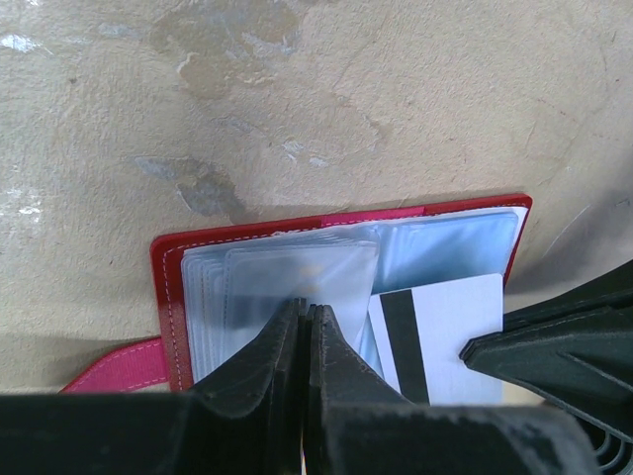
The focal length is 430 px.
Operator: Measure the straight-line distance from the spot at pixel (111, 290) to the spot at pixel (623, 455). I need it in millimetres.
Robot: 328
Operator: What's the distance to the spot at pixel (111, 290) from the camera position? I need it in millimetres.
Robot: 138
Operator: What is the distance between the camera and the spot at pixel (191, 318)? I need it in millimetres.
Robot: 151
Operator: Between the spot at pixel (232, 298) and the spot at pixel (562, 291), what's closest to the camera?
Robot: spot at pixel (232, 298)
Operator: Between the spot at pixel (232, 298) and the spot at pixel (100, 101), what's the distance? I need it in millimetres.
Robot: 74
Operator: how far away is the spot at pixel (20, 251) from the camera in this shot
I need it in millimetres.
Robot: 122
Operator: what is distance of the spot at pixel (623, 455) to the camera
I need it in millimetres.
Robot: 272
